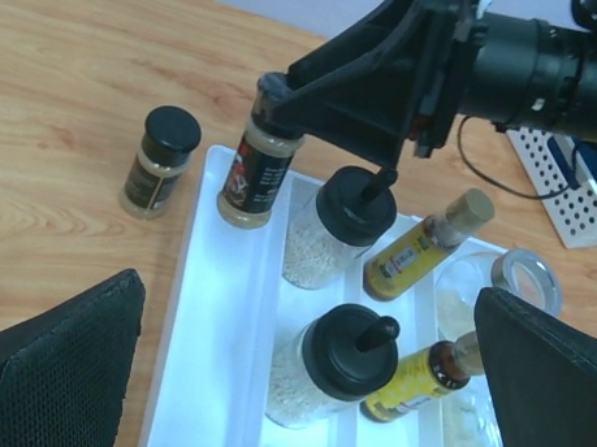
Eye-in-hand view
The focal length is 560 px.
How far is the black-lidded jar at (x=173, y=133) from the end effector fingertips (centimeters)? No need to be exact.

28 centimeters

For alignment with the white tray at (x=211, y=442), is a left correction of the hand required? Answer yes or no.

yes

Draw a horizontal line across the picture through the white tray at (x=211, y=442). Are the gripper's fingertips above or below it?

above

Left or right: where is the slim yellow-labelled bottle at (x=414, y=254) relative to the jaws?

right

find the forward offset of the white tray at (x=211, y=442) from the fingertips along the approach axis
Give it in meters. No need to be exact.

0.06 meters

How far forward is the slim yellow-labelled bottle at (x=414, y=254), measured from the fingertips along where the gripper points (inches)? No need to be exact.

8 inches

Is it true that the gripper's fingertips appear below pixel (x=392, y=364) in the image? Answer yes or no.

no

